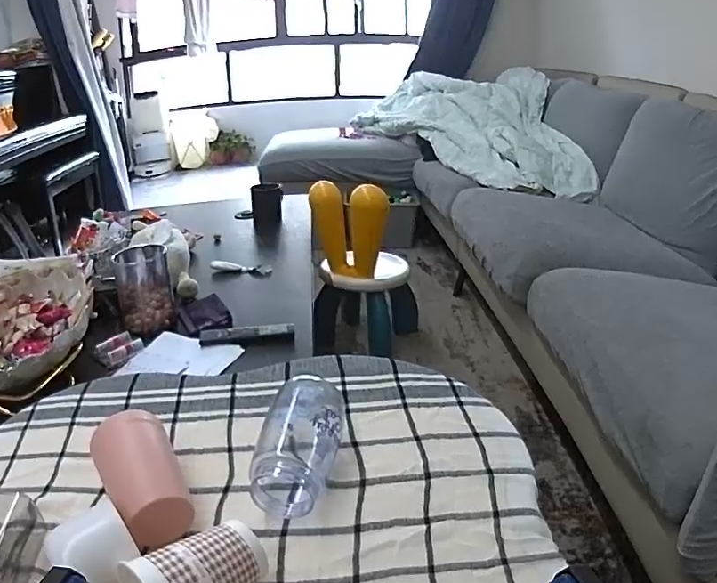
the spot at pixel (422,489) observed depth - 45.6 cm
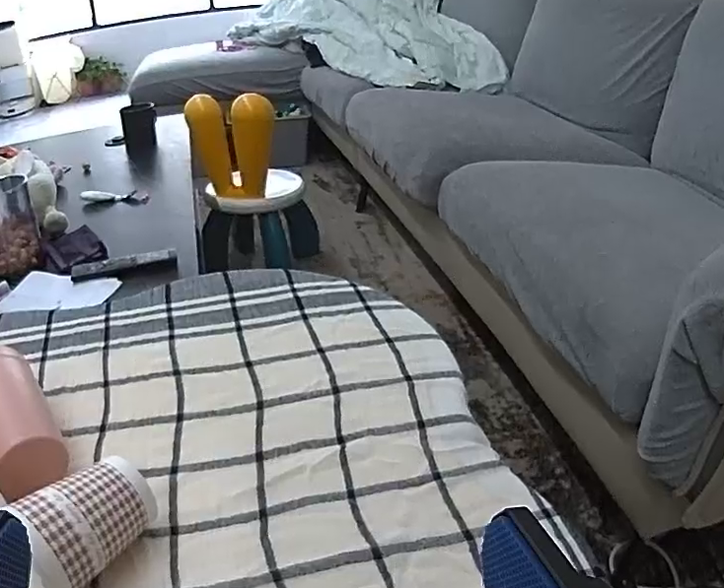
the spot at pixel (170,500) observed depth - 36.9 cm
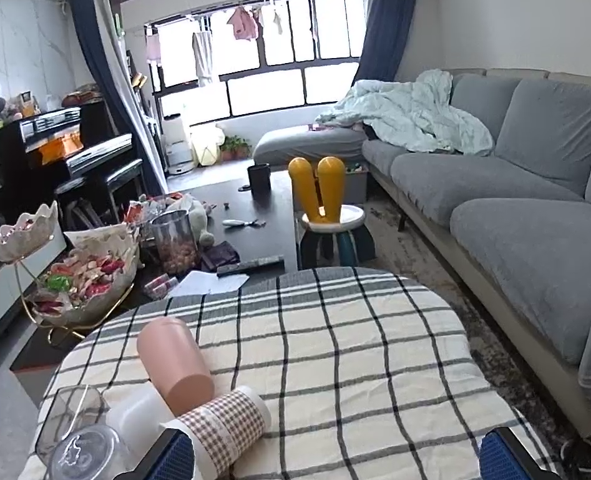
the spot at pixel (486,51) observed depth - 228.3 cm
